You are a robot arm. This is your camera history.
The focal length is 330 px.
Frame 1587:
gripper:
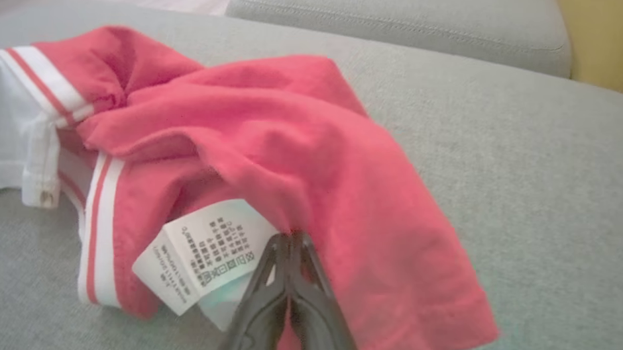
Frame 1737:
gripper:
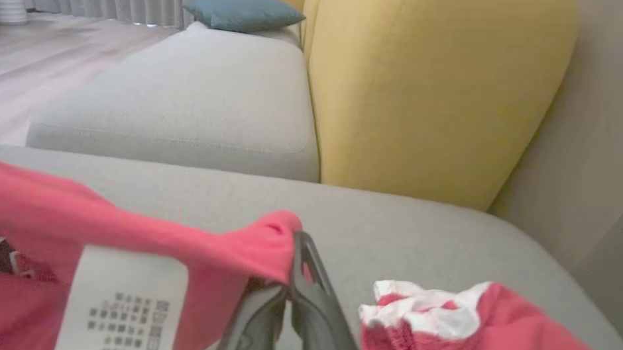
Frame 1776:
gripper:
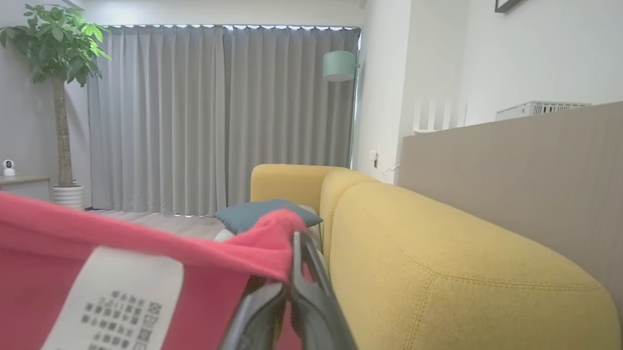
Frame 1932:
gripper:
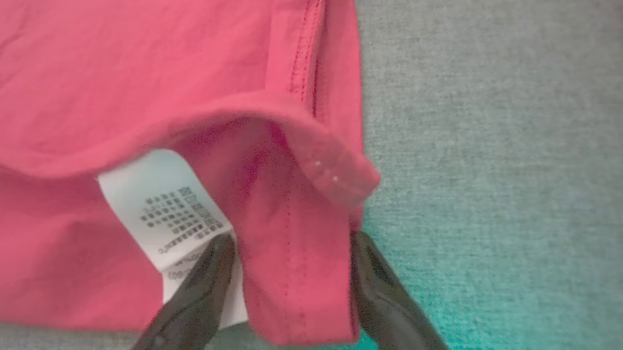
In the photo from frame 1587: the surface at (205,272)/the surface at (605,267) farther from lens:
the surface at (605,267)
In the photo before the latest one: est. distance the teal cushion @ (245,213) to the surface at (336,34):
261.5cm
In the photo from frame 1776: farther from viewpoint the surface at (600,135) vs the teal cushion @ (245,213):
the teal cushion @ (245,213)
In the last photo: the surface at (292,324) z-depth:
8.3cm
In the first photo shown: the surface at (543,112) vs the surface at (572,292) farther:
the surface at (543,112)
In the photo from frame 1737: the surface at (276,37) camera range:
166.8cm
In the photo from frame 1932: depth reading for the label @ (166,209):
9.4cm
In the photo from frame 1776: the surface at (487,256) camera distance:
43.6cm
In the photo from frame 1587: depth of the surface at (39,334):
13.2cm
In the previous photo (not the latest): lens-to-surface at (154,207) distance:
375.8cm
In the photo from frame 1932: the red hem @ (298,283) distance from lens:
8.8cm
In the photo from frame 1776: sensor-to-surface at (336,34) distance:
366.0cm
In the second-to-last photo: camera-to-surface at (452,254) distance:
44.9cm
